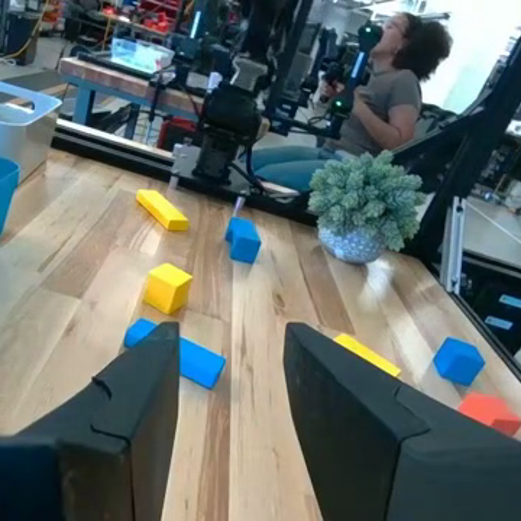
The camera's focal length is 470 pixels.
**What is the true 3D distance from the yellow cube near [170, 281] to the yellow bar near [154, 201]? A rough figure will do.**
22 centimetres

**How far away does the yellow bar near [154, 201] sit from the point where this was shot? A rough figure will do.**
60 centimetres

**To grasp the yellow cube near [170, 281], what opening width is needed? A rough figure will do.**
4 centimetres

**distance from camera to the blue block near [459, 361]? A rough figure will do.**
44 centimetres

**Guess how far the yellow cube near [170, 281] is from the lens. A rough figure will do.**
41 centimetres

